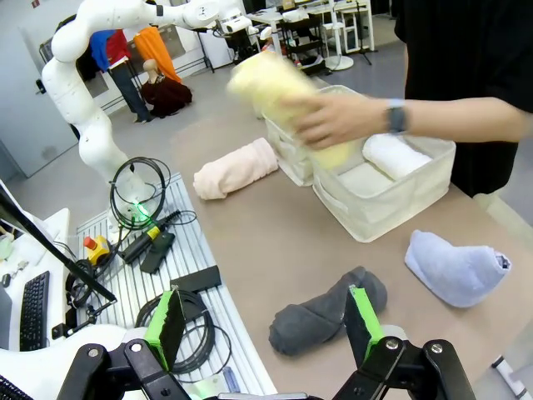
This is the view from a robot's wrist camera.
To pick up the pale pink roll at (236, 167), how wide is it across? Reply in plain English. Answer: 3.7in or so.
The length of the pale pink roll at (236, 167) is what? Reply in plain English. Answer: Best guess, 9.3in.
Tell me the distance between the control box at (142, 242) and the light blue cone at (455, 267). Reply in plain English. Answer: The distance is about 34.6in.
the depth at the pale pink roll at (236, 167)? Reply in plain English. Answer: Approximately 30.1in.
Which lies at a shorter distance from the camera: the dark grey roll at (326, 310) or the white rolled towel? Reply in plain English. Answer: The dark grey roll, by the look of it.
